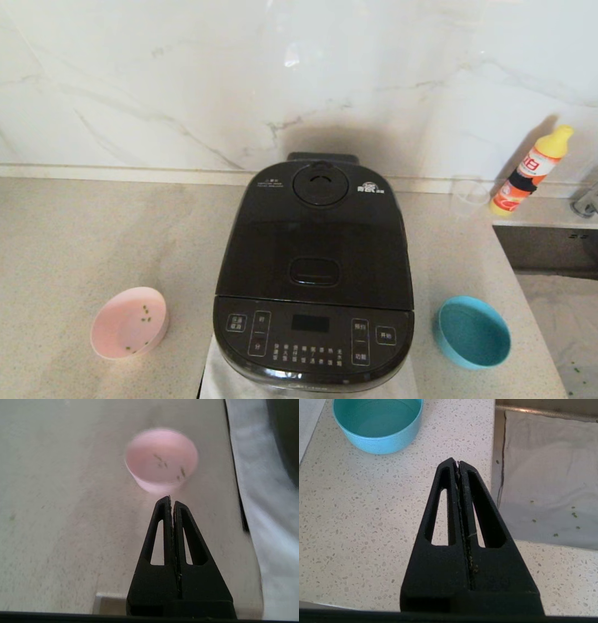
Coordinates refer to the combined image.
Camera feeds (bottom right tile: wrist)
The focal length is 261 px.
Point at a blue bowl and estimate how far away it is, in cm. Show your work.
Pixel: (377, 411)
Opposite edges: (332, 411), (421, 411)
Span in the image = 421 - 332 = 89 px
Real span ≈ 11.0 cm
Distance from the camera = focal length · real span / span in the image = 261 · 11.0 / 89 = 32.3 cm
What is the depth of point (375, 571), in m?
0.29
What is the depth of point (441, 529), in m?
0.30
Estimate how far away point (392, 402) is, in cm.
35.6
